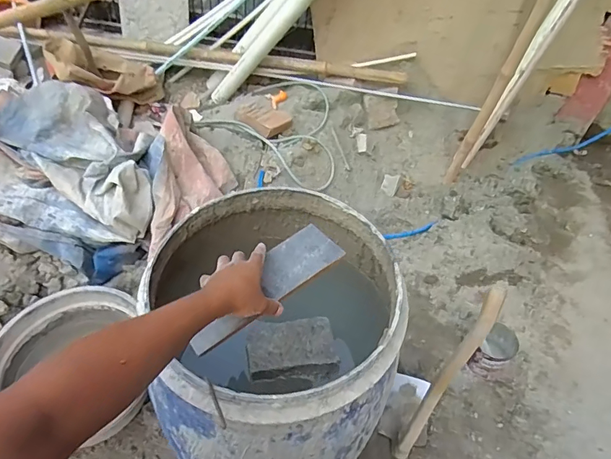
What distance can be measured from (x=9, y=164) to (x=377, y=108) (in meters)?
1.863

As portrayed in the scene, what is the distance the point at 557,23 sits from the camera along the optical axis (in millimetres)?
2141

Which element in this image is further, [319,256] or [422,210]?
[422,210]

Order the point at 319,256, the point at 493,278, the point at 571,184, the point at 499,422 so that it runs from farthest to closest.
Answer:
the point at 571,184 → the point at 493,278 → the point at 499,422 → the point at 319,256

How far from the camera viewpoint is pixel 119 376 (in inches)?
14.94

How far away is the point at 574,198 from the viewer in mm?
2467

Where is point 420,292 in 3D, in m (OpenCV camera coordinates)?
(0.509, 0.282, 1.906)

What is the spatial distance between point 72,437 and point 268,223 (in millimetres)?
625

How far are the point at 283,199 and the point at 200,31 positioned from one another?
6.156 feet

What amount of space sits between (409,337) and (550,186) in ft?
4.622

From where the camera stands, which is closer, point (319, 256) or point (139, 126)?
point (319, 256)

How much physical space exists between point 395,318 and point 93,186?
4.936 feet

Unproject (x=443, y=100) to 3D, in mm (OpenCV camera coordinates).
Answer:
(825, -769, 2577)

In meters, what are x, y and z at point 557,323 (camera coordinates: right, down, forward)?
(1.045, 0.391, 1.791)

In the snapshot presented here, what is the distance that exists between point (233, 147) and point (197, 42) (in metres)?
0.720

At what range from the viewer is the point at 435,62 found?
8.526 ft

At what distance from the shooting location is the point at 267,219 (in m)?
0.928

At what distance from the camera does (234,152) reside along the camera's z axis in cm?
209.2

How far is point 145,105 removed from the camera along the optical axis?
7.812 feet

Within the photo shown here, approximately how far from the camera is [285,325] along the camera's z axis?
777 mm

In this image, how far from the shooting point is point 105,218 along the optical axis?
1700mm

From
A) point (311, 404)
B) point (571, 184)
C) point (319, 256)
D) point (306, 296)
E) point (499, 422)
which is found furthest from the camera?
point (571, 184)

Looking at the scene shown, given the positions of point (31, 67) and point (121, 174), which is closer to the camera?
point (121, 174)
